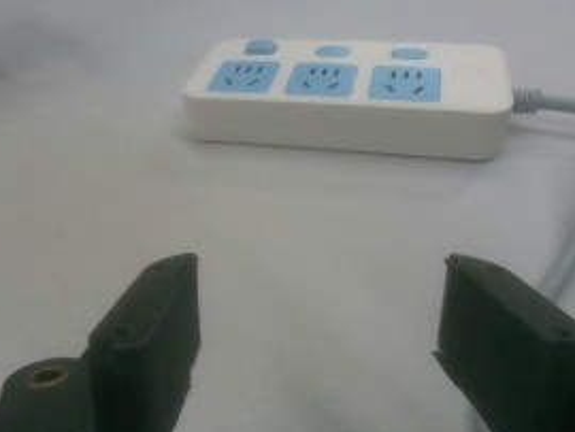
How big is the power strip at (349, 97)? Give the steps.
Real size ≈ 16.3 cm
Edges: (184, 91), (511, 103)
Size in the image = √((511 − 184)² + (103 − 91)²) = 327 px
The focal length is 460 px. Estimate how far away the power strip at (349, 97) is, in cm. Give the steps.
Distance = focal length × real size / size in the image = 460 × 16.3 / 327 = 22.9 cm
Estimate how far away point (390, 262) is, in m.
0.195
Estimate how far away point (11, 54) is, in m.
0.360
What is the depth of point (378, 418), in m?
0.152
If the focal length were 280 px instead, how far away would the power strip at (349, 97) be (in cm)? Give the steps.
Distance = focal length × real size / size in the image = 280 × 16.3 / 327 = 14.0 cm
